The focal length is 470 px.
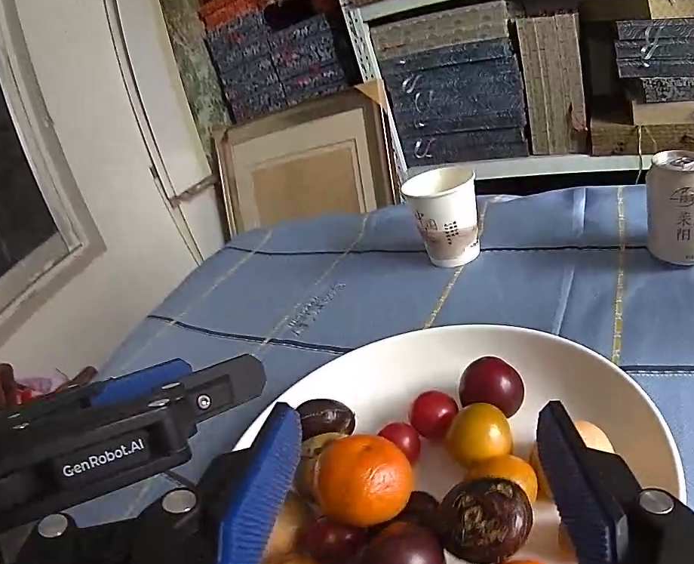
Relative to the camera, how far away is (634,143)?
3.277 ft

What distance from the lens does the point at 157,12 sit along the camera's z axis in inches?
51.93

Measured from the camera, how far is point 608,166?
1.075 m

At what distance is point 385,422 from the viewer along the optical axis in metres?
0.297

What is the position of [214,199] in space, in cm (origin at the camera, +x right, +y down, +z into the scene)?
(-49.5, -30.1, 165.7)

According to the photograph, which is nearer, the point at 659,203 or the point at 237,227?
the point at 659,203

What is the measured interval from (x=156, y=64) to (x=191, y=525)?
1632 mm

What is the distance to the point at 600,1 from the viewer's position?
0.952 metres

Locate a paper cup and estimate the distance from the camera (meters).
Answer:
(445, 217), 0.425 meters

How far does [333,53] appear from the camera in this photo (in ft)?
4.401

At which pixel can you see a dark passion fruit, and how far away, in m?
(486, 519), 0.165 m

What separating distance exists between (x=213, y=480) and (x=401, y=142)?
136.2 centimetres

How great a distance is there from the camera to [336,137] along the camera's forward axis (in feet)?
4.334

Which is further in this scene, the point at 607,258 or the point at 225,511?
the point at 607,258

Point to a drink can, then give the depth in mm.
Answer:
[680, 206], 300 mm

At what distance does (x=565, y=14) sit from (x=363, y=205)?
787 millimetres

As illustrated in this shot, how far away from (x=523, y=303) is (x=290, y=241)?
36.2cm

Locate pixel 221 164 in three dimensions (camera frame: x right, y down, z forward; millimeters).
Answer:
(-448, -405, 1556)

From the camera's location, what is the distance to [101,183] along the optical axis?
4.208ft

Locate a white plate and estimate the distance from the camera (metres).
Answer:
[645,405], 0.201 metres

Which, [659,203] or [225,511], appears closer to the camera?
[225,511]
